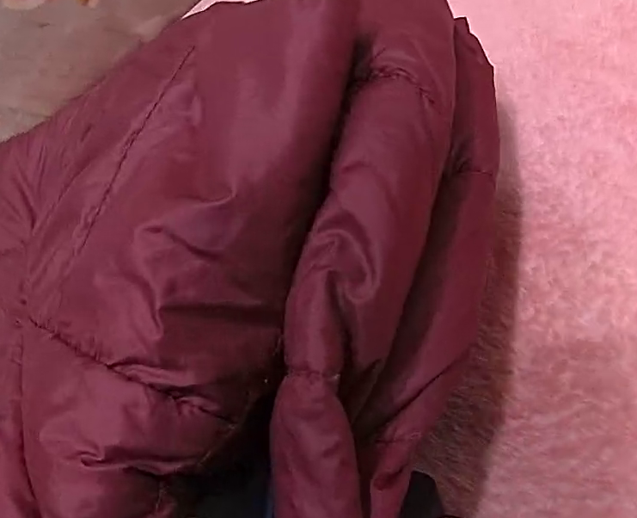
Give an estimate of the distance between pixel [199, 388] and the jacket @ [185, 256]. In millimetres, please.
25
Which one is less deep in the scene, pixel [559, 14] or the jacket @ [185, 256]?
jacket @ [185, 256]
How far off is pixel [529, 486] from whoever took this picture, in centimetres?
10.5
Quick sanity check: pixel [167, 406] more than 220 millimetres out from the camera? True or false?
false
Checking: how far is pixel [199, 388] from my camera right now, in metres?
0.093
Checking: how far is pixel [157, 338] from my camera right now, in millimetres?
93
